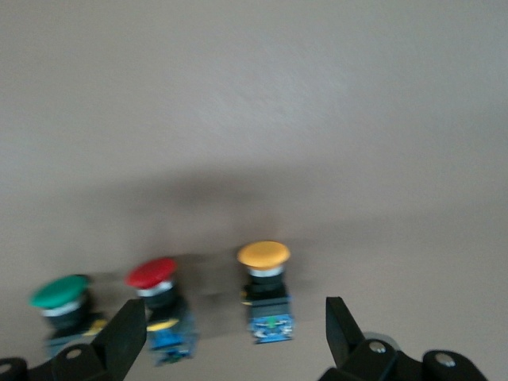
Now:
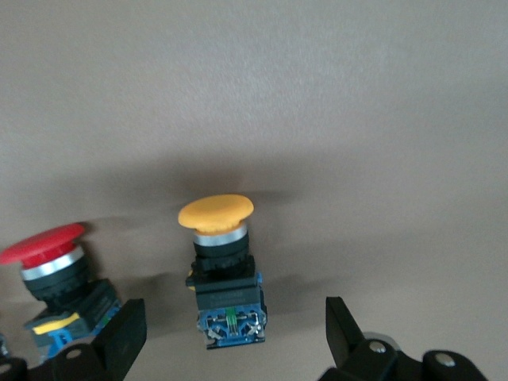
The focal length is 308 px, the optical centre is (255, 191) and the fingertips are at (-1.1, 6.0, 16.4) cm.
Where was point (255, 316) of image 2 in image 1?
[288, 322]
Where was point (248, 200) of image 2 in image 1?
[285, 247]
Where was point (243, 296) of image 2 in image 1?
[279, 309]
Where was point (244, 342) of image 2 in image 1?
[279, 339]
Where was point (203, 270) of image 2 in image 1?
[255, 291]
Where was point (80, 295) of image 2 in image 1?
[171, 307]
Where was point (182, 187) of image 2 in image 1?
[238, 235]
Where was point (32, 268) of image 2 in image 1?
[147, 289]
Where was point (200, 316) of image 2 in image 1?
[249, 322]
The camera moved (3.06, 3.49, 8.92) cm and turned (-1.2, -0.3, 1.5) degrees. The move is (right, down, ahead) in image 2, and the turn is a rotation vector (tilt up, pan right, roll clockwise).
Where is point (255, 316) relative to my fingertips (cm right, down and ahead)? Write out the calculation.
Match in image 1: (288, 322)
Lens distortion: small
Without the rotation = (288, 322) rotated by (1.2, 0.3, -1.5) degrees = (293, 314)
Parallax in x = 293 - 255 = 38 px
Pixels from centre = 293 - 255 = 38 px
Depth = (focal length * move right - pixels from centre * move ahead) / parallax = (308 * 3.06 - 38 * 8.92) / 38 = (942.48 - 338.96) / 38 = 603.52 / 38 = 15.9 cm
Right of the camera = (x - centre x) * depth / focal length = (255 - 255) * 15.9 / 308 = 0.0 cm
Down from the camera = (y - centre y) * depth / focal length = (316 - 191) * 15.9 / 308 = 6.5 cm
Offset = (right, down, depth) - fingertips = (0.0, 6.5, 15.9) - (-1.1, 6.0, 16.4) = (1.1, 0.5, -0.5) cm
Between the fingers? yes
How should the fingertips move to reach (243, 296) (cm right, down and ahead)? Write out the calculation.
Match in image 1: (279, 309)
Lens distortion: small
Without the rotation = (279, 309) rotated by (1.2, 0.3, -1.5) degrees = (283, 301)
Parallax in x = 283 - 243 = 40 px
Pixels from centre = 283 - 255 = 28 px
Depth = (focal length * move right - pixels from centre * move ahead) / parallax = (308 * 3.06 - 28 * 8.92) / 40 = (942.48 - 249.76) / 40 = 692.72 / 40 = 17.3 cm
Right of the camera = (x - centre x) * depth / focal length = (243 - 255) * 17.3 / 308 = -0.7 cm
Down from the camera = (y - centre y) * depth / focal length = (296 - 191) * 17.3 / 308 = 5.9 cm
Offset = (right, down, depth) - fingertips = (-0.7, 5.9, 17.3) - (-1.1, 6.0, 16.4) = (0.4, -0.1, 0.9) cm
Between the fingers? maybe
